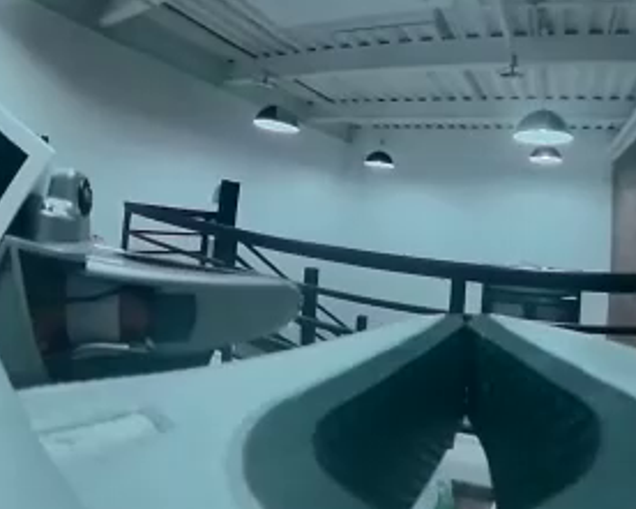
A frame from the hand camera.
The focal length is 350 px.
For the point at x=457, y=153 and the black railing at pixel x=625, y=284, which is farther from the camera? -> point at x=457, y=153
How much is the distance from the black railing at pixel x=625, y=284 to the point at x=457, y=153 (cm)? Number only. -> 476
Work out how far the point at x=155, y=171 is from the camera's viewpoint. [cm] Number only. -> 464
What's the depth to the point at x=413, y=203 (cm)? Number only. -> 580
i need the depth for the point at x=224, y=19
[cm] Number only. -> 354
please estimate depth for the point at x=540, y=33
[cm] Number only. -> 232
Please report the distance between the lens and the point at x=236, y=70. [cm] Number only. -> 468
